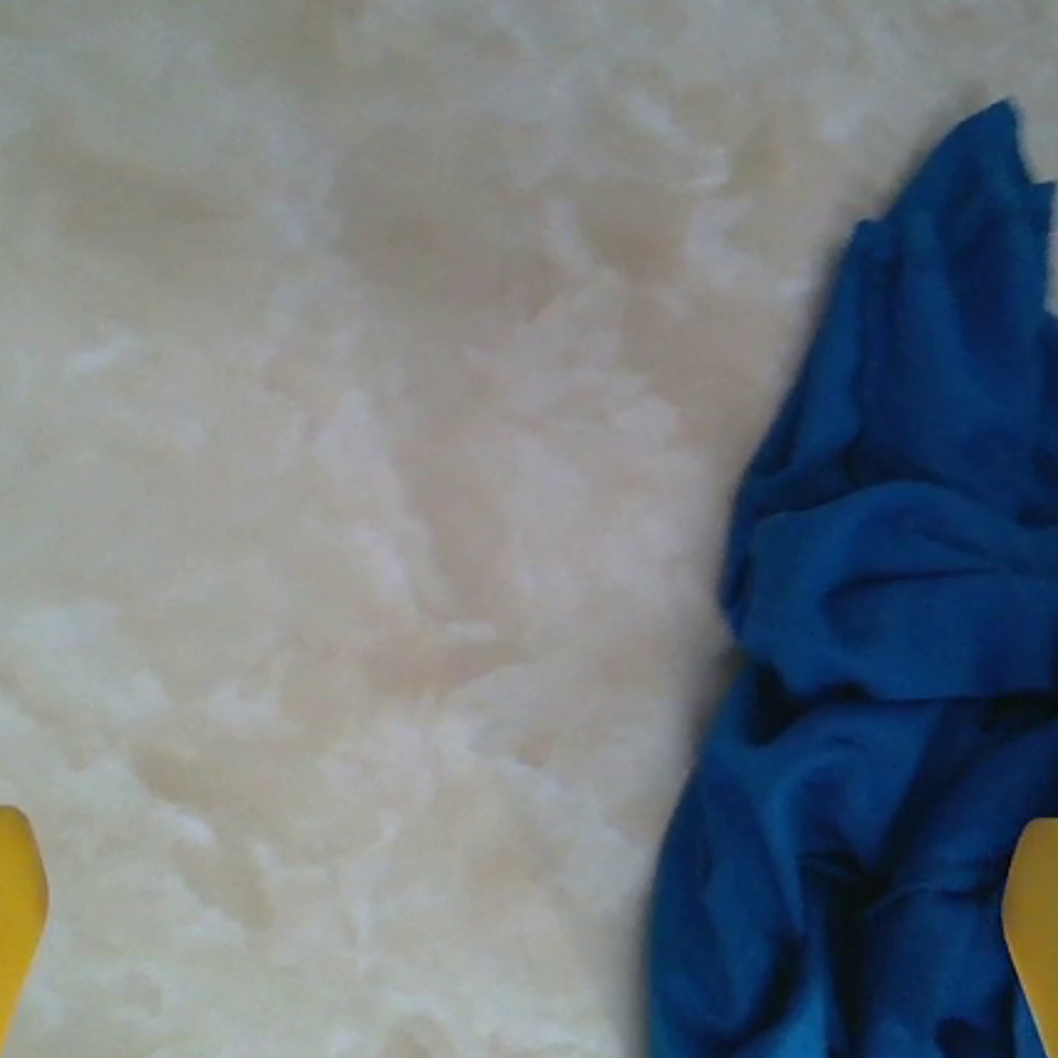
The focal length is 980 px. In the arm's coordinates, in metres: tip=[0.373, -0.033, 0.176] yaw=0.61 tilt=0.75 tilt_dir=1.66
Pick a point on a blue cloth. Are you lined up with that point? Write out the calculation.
Blue cloth: at (997, 613)
Where the gripper would land if lowered vertically: (244, 750)
Offset right in the image ≈ 0.184 m
Offset up in the image ≈ 0.036 m
Image right, in the arm's axes = (cos(yaw), sin(yaw)) = (cos(0.61), sin(0.61)) = (0.820, 0.573)
Image up, in the arm's axes = (-sin(yaw), cos(yaw)) = (-0.573, 0.820)
Move = offset right × image right + offset up × image up = 0.184 × (0.820, 0.573) + 0.036 × (-0.573, 0.820) = (0.130, 0.135) m
Target = tip + move = (0.373, -0.033) + (0.130, 0.135) = (0.503, 0.102) m
Length of the move = √(0.130² + 0.135²) = 0.187 m
Lined up (within 0.02 m)? 0.187 ≥ 0.02, so no
